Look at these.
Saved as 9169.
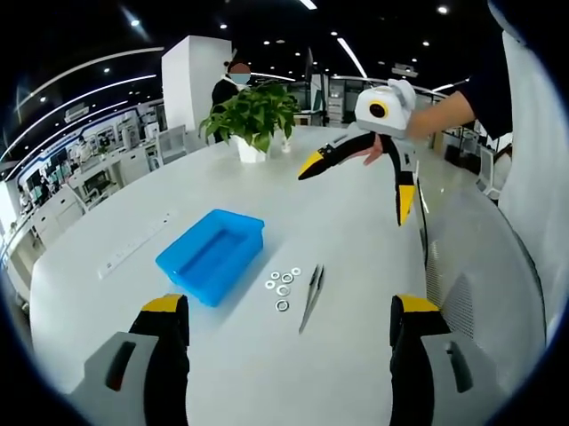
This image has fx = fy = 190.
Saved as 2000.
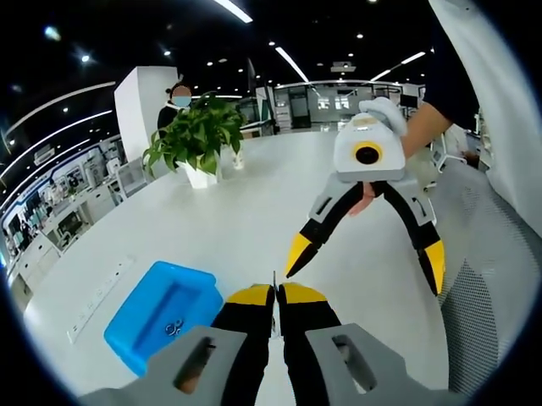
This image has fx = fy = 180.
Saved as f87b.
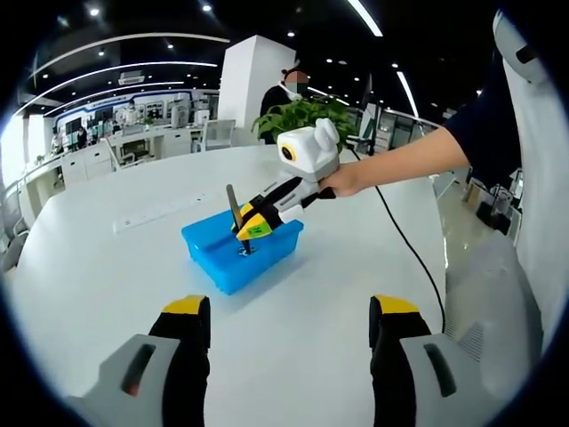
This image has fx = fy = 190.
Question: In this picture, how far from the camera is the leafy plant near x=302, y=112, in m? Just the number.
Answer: 0.629

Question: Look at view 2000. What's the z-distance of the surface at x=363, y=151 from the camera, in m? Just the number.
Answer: 0.142

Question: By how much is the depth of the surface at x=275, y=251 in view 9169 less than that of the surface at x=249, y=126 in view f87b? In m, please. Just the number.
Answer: 2.588

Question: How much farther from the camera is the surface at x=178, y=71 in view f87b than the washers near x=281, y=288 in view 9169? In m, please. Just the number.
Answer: 3.249

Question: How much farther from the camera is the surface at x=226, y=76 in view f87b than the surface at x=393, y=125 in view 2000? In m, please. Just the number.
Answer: 2.625

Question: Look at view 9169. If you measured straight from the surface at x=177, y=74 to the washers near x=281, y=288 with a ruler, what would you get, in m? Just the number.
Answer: 3.621

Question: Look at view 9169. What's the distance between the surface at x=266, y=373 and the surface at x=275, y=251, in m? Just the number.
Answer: 0.210

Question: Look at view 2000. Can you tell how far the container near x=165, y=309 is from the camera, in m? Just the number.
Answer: 0.199

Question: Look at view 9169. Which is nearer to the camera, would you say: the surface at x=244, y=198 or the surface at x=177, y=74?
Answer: surface at x=244, y=198

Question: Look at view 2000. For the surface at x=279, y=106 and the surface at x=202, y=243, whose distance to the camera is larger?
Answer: surface at x=279, y=106

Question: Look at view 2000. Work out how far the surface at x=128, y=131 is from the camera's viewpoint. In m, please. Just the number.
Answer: 2.247

